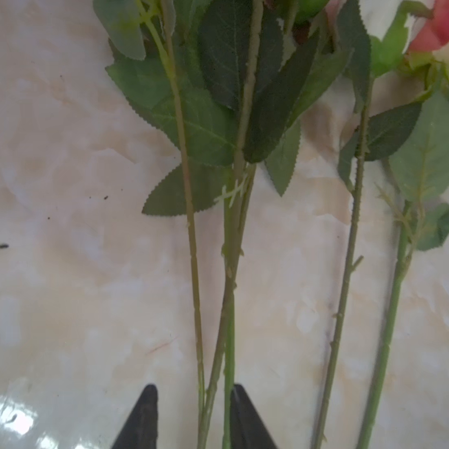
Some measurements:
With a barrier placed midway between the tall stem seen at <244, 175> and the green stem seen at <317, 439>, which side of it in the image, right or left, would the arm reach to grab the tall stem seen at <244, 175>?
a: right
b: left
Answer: b
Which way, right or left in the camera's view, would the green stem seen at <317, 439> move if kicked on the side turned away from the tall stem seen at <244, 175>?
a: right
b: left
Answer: b
